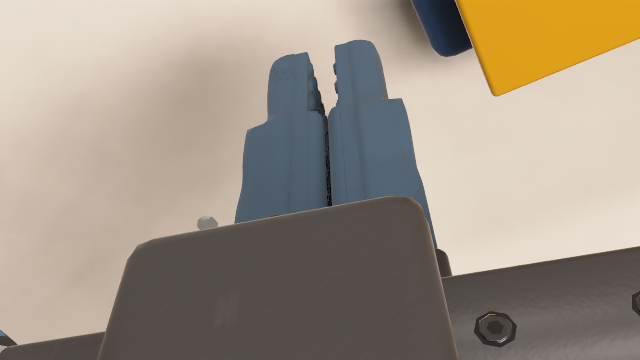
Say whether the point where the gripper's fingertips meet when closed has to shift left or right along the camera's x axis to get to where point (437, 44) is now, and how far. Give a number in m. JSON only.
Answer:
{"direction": "right", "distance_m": 0.045}

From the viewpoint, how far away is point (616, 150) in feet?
1.059

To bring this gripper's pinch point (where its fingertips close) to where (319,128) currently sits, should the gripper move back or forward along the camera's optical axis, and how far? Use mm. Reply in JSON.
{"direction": "back", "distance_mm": 33}

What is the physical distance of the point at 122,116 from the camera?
29.6 centimetres

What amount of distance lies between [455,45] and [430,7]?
0.067ft

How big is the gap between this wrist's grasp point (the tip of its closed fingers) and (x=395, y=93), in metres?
0.141

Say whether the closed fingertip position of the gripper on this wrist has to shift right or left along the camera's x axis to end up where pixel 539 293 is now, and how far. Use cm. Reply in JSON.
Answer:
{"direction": "right", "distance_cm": 2.3}

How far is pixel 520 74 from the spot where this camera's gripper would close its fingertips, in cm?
8.6

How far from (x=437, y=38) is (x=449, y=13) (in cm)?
1.2

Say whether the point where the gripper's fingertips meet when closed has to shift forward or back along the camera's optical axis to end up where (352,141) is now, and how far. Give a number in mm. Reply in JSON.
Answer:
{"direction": "back", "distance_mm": 41}

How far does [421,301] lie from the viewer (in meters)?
0.047

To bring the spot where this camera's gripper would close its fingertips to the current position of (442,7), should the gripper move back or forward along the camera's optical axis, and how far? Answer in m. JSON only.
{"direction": "forward", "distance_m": 0.065}

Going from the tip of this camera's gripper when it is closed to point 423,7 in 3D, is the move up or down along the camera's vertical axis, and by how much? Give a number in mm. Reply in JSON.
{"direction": "up", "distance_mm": 43}

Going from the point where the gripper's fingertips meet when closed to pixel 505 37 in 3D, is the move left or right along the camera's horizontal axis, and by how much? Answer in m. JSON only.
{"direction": "right", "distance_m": 0.060}

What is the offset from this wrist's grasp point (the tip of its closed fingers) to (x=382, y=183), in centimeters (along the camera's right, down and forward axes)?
(0.8, 2.5, -5.3)

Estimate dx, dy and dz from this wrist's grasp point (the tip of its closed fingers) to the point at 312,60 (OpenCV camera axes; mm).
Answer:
(-7, -34, 121)

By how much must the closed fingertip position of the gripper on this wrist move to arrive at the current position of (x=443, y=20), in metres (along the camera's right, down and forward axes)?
(0.045, -0.038, 0.068)

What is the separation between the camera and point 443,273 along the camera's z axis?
8.5 centimetres

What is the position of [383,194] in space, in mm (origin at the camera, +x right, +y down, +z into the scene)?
(11, 3, 101)
